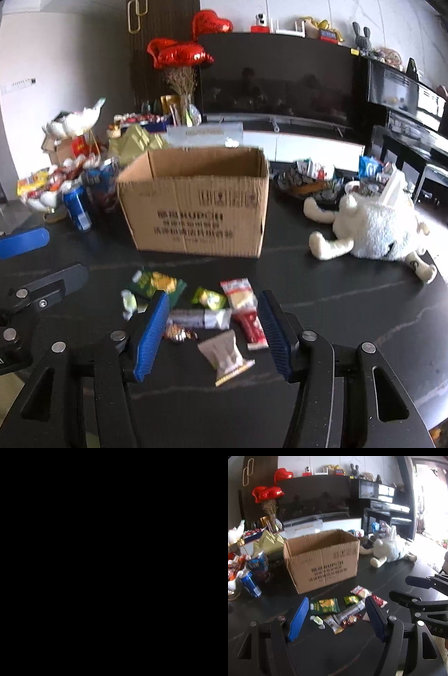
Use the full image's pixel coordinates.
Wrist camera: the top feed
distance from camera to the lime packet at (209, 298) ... 291 mm
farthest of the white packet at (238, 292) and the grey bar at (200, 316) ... the white packet
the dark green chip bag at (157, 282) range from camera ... 314 mm
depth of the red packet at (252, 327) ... 245 mm
